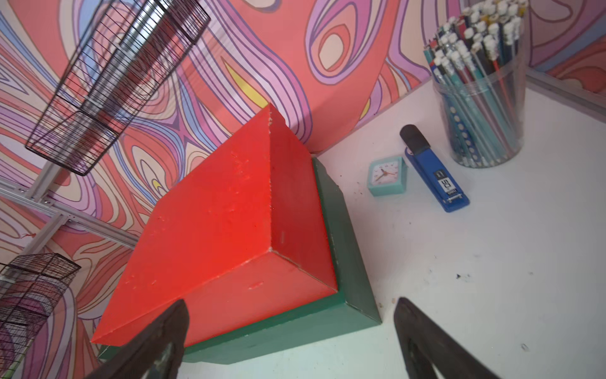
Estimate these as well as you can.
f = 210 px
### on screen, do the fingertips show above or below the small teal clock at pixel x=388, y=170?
below

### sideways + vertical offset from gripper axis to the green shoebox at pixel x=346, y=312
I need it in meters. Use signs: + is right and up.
[0.061, -0.143]

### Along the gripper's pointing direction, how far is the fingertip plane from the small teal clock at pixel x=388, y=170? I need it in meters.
0.318

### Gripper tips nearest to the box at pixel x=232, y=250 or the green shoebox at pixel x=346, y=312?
box

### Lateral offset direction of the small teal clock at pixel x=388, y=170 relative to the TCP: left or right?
right

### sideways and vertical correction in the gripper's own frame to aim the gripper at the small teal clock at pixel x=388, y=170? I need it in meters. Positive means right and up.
[0.179, -0.063]

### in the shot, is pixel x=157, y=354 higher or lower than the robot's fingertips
lower

